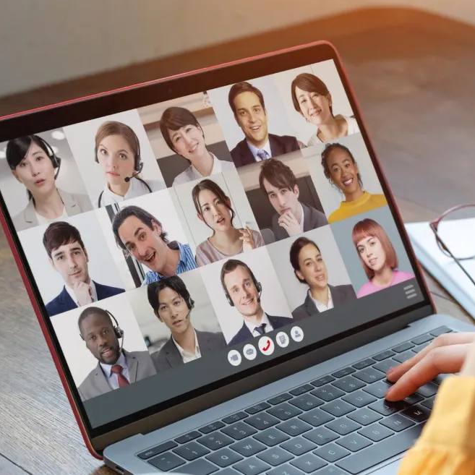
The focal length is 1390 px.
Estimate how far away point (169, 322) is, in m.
0.871
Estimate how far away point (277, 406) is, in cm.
86.9
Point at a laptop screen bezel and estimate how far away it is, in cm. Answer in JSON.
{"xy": [152, 97], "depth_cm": 90.5}
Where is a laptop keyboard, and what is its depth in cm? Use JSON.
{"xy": [311, 426], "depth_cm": 84.8}
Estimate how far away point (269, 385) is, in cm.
89.2
